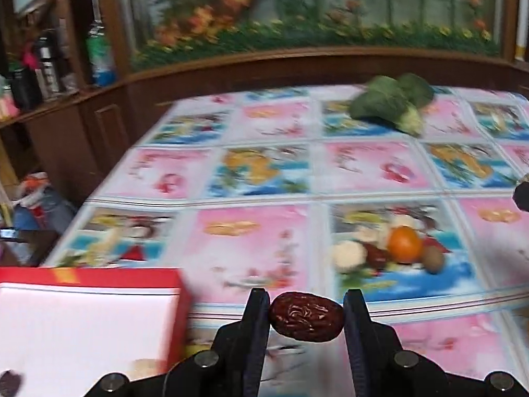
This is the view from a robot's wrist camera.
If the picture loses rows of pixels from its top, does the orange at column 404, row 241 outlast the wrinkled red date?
no
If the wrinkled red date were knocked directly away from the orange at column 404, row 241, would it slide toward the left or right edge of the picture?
left
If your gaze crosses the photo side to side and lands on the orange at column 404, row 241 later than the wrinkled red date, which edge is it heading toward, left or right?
right
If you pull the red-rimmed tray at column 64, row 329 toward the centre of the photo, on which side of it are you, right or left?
right
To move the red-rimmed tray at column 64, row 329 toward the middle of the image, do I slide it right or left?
right
